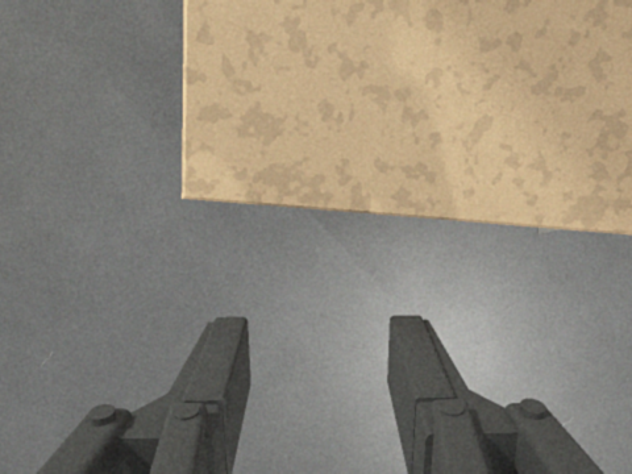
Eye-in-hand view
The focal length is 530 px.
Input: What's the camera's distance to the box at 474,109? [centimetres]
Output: 10.8 centimeters
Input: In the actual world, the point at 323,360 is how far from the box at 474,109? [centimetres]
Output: 15.7 centimeters
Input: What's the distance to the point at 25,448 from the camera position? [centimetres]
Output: 25.1 centimeters
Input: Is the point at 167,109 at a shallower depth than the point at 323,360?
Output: Yep
